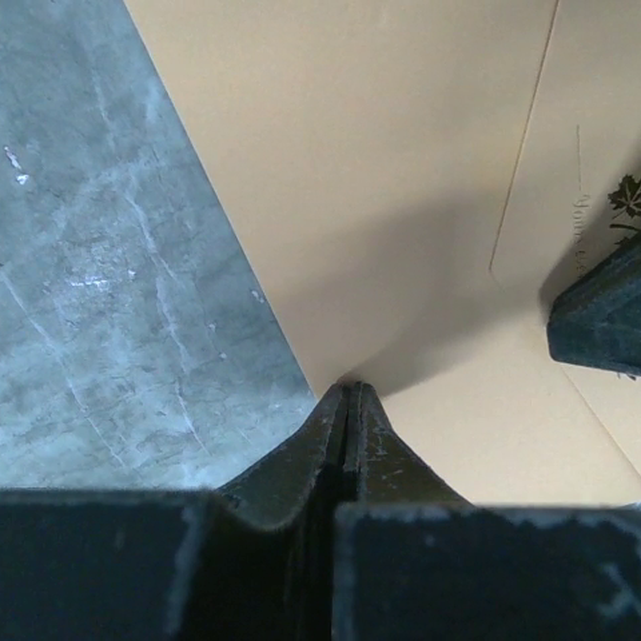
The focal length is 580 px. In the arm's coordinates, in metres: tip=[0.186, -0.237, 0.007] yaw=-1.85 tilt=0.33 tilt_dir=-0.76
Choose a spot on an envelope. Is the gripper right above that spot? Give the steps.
Envelope: at (359, 103)
Going straight down, the gripper lands at: (352, 387)
Offset right in the picture ~ 0.002 m
Offset up in the picture ~ 0.071 m
Picture right, in the arm's axes = (cos(yaw), sin(yaw)) = (cos(-1.85), sin(-1.85)) = (-0.276, -0.961)
Picture up, in the arm's axes = (-sin(yaw), cos(yaw)) = (0.961, -0.276)
Move = offset right * picture right + offset up * picture up = 0.002 * (-0.276, -0.961) + 0.071 * (0.961, -0.276) = (0.068, -0.022) m
Target = tip + move = (0.186, -0.237) + (0.068, -0.022) = (0.254, -0.259) m
Distance to move = sqrt(0.068**2 + (-0.022)**2) = 0.071 m
Lined up (within 0.02 m)? 0.071 >= 0.02, so no
